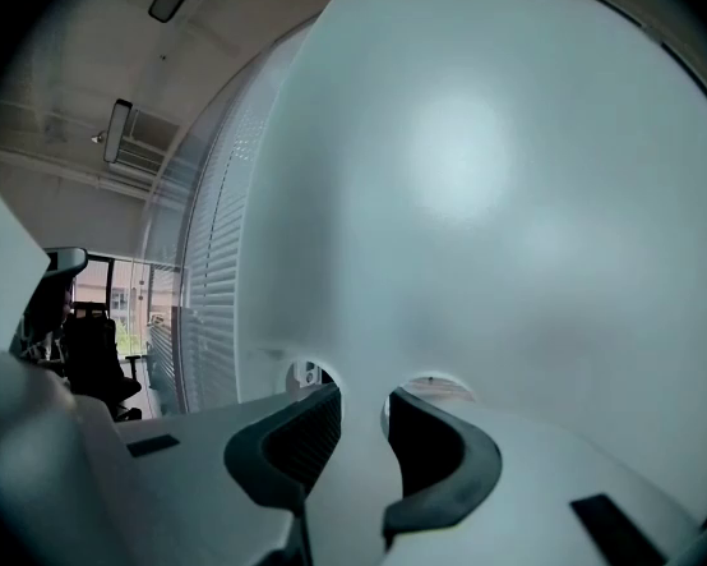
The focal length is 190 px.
### Next, the distance between the point at (198,382) and the point at (195,261). (in millimeters) No need to be exact. Spell it out.
Two hundred eighty-two millimetres

### How far does the point at (227,145) lie from the point of view of this shot, in millimeters? No need to be exact. Spell it out.
Four hundred ten millimetres

### Identify the one closer to the camera: the point at (275,261) or the point at (198,382).
The point at (275,261)

### Depth to the point at (264,188), please. (in millimeters) No need to be exact. Spell it out.
Two hundred thirty-eight millimetres

### Range to the point at (248,164), in millimeters? No need to be exact. Spell it out.
Three hundred sixteen millimetres

### How far into the scene is the point at (198,245), counting from the camera, in millimeters? No need to be exact. Spell it out.
Three hundred ninety-seven millimetres

### Kindly provide the distance between the point at (264,188) and the point at (227,145). (in millimeters) No need to be exact. Spell it out.
Three hundred sixty-six millimetres

